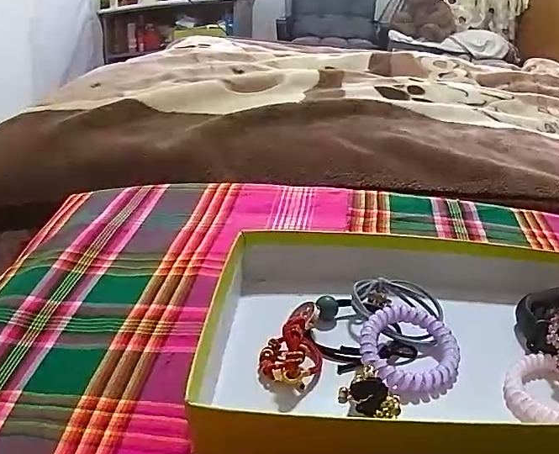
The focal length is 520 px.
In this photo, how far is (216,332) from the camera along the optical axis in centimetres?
24.9

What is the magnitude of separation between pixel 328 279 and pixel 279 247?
0.036 m

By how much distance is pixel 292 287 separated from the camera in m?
0.318

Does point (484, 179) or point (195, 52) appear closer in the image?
point (484, 179)

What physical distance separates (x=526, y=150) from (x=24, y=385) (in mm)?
845

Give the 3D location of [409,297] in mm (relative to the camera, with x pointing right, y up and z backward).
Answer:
(76, -40, -294)

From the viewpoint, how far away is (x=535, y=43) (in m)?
2.371

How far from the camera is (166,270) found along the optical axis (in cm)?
34.4

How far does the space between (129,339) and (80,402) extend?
52 millimetres

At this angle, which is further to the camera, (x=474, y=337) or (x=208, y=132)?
(x=208, y=132)

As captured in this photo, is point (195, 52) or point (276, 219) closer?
point (276, 219)

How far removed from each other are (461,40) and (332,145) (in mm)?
2121

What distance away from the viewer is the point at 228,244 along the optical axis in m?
0.373

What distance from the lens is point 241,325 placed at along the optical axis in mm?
283

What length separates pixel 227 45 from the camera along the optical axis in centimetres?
164.4

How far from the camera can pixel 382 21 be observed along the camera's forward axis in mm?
2658

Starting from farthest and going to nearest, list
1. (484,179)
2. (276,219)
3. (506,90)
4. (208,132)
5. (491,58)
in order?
(491,58) > (506,90) > (208,132) > (484,179) > (276,219)

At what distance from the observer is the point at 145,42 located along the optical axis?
262.8cm

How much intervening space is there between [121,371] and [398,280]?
0.174m

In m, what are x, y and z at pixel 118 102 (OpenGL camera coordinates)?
(-0.280, 0.232, -0.869)

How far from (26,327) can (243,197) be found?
21.7 cm

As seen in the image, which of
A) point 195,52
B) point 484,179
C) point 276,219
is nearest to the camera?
point 276,219

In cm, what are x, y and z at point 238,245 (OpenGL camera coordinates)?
(-2.4, -1.0, -30.9)
